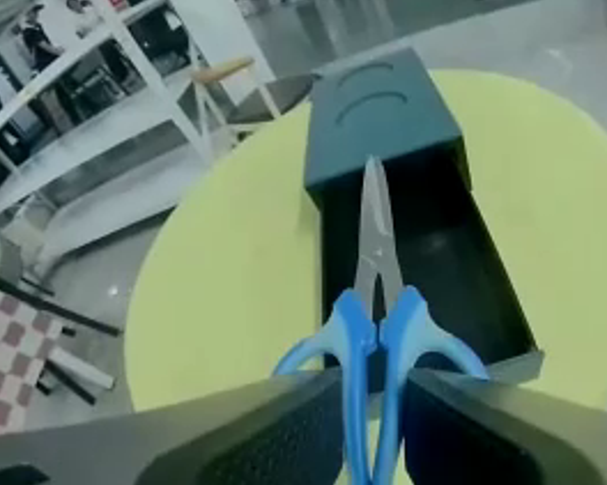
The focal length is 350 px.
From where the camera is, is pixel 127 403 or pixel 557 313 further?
pixel 127 403

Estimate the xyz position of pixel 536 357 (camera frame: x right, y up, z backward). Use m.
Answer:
(0.131, -0.071, -0.169)

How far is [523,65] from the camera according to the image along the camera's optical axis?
1.42 metres

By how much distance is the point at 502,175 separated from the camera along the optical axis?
0.977ft

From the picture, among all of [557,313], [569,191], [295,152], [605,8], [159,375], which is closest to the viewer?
[557,313]

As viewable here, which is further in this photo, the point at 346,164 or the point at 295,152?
the point at 295,152

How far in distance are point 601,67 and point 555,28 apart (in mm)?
393

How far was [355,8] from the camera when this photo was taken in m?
2.24

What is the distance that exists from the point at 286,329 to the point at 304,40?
233.7 centimetres

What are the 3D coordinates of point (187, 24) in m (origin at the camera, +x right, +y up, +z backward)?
(-0.589, 0.997, -1.457)

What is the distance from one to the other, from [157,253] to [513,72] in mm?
1808

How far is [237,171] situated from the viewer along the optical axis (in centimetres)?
51.7

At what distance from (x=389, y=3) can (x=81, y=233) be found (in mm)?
2474

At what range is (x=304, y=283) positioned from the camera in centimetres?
33.2

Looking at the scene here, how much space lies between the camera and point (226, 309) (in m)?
0.36

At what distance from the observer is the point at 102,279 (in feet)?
5.94

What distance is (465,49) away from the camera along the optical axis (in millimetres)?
1540

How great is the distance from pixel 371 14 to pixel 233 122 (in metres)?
1.37

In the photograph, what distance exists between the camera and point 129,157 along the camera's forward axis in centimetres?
236.7

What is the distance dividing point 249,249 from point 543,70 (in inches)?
70.52

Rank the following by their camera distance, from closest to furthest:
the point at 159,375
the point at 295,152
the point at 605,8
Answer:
the point at 159,375
the point at 295,152
the point at 605,8

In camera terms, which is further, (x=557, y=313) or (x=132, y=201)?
(x=132, y=201)

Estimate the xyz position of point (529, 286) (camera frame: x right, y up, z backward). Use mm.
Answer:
(166, -37, -224)
